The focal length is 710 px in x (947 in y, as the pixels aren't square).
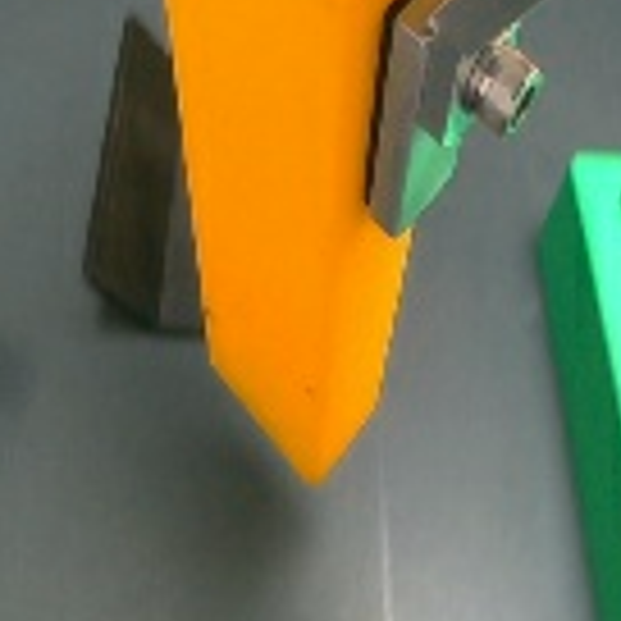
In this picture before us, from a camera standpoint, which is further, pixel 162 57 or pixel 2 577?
pixel 162 57

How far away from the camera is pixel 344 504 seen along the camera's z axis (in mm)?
304

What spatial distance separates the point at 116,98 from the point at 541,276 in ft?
0.706

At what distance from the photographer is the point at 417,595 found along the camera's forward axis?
0.292 m

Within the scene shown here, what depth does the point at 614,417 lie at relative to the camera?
0.922ft

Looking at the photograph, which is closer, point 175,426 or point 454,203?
point 175,426

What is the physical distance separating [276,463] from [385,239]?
0.152 metres

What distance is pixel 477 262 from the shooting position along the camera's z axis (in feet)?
1.165

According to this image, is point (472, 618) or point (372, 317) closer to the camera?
point (372, 317)

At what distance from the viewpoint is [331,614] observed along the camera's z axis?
0.287 meters

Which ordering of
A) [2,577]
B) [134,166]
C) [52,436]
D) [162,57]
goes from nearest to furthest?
[2,577] < [52,436] < [134,166] < [162,57]

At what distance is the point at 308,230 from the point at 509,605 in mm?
188

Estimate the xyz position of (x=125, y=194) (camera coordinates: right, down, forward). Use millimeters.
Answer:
(-84, -40, 319)

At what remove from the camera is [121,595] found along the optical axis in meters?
0.283

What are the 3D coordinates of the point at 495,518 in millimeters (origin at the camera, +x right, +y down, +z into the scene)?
(76, 64, 307)

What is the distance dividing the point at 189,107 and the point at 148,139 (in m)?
0.183

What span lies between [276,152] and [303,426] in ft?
0.290

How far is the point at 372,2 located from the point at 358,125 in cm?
2.4

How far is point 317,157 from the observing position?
0.138 m

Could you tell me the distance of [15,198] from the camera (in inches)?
13.73

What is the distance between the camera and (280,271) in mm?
176

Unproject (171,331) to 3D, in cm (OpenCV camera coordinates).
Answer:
(-6.4, 0.7, 32.6)

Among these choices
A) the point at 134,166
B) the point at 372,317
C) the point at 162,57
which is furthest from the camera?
the point at 162,57
